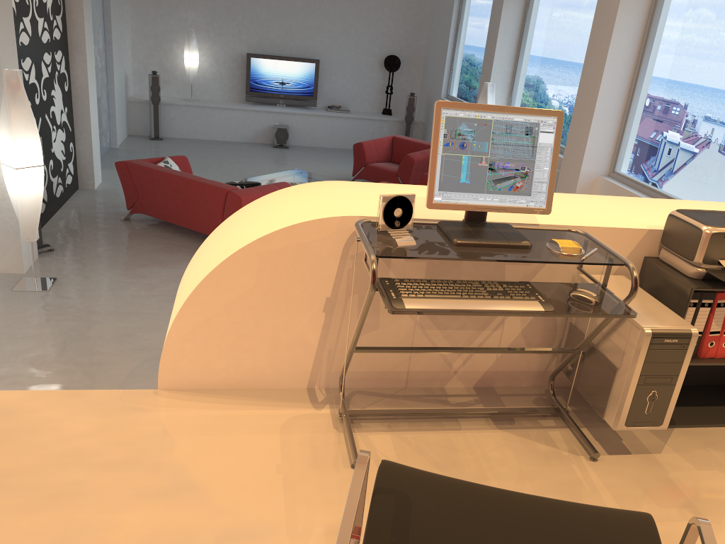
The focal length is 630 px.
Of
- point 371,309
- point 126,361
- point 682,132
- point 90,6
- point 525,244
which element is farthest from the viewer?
point 90,6

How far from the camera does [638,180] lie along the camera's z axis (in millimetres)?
5728

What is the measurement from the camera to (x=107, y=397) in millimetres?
2360

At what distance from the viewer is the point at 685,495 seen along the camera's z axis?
2163mm

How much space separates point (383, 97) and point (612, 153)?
7.16 m

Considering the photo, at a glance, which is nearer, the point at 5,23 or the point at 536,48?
the point at 5,23

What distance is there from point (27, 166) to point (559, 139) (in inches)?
171

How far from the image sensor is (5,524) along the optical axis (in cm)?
176

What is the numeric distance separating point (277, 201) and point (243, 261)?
39 centimetres

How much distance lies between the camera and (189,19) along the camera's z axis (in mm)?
11433

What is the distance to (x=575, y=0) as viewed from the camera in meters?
6.91

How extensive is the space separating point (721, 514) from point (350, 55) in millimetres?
11296

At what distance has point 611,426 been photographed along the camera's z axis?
7.38 ft

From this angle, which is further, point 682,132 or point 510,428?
point 682,132

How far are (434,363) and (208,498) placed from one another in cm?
107

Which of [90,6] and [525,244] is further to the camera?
[90,6]

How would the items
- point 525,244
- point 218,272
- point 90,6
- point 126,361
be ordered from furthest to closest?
point 90,6, point 126,361, point 218,272, point 525,244

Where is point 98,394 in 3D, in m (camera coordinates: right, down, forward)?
(-1.00, 0.46, 2.37)

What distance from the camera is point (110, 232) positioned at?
22.2 feet

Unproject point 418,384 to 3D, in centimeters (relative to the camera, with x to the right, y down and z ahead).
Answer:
(23, 47, 263)

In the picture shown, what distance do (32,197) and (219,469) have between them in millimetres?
3932

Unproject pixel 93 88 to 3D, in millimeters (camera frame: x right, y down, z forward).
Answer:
(-3387, -2307, 7916)

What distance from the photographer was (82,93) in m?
7.67
